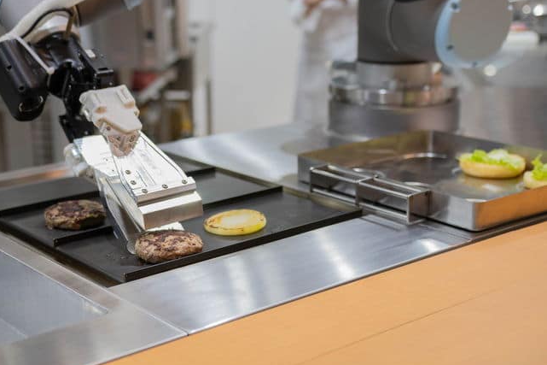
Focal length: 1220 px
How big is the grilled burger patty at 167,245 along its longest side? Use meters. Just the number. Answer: 0.09
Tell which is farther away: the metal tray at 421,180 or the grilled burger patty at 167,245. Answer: metal tray
